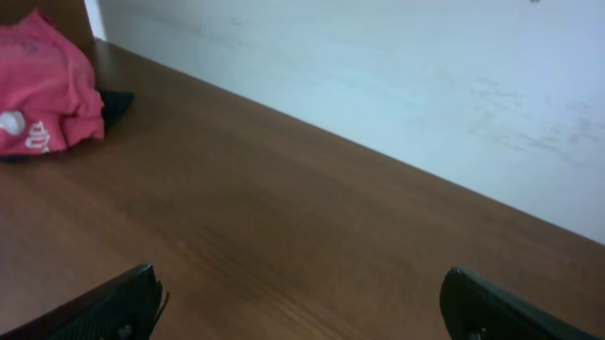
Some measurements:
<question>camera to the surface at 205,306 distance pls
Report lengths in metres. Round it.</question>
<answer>Roughly 0.35 m from the viewpoint.</answer>
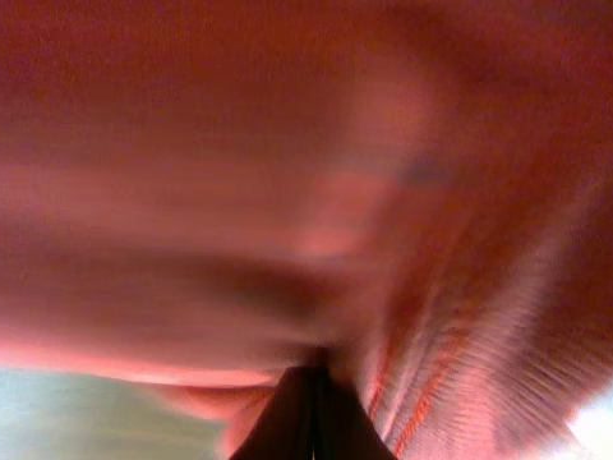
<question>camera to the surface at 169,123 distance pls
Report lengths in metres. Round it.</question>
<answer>Roughly 0.09 m from the viewpoint.</answer>
